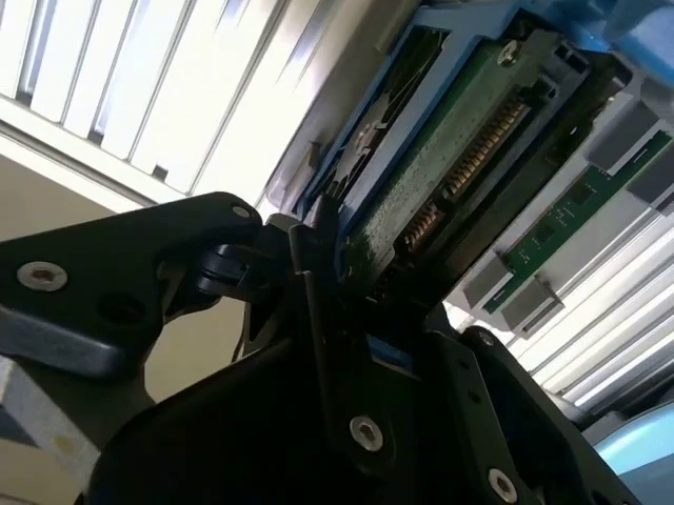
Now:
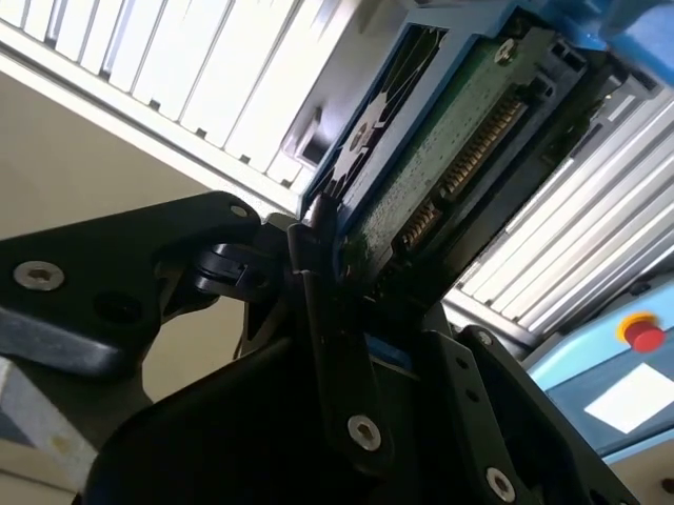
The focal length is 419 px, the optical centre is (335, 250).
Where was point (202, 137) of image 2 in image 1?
[161, 181]
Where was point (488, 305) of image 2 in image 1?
hidden
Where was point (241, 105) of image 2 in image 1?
[210, 142]
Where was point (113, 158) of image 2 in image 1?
[47, 207]
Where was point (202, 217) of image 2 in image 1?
on the gripper
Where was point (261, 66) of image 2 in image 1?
[235, 91]
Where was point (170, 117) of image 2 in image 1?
[117, 156]
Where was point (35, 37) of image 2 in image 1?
out of view
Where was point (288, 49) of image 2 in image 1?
[270, 68]
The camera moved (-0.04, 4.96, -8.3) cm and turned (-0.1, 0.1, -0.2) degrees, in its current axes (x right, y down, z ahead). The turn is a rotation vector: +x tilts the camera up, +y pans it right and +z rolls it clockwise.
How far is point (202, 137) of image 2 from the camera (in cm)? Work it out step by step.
Match in image 1: (161, 181)
Lens distortion: small
Without the rotation = (161, 181) rotated by (0.1, -0.1, 0.2) degrees = (160, 180)
Parallax in y = 180 - 137 = 43 px
Pixels from centre = 180 - 250 = -70 px
Depth = (focal length * move down - pixels from centre * move ahead) / parallax = (419 * 4.96 - (-70) * (-8.3)) / 43 = (2078.24 - 581) / 43 = 1497.24 / 43 = 34.8 cm
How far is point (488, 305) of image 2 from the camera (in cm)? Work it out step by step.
Match in image 1: hidden, so can't triangulate
Depth ≈ 42.6 cm
